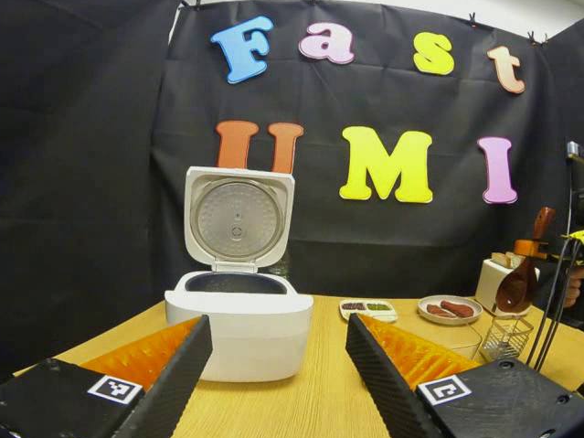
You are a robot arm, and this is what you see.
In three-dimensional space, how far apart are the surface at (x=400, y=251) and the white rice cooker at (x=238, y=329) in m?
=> 0.727 m
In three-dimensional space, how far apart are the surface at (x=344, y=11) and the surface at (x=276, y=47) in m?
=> 0.349 m
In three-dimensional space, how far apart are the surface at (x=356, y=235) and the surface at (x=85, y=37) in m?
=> 1.168 m
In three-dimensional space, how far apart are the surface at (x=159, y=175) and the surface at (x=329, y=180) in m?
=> 0.605 m
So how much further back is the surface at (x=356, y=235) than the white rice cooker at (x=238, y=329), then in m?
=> 0.601 m
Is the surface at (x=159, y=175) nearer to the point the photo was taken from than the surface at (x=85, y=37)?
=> no
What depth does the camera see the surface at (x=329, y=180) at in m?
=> 0.959 m
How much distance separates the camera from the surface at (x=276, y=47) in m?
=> 0.930 m
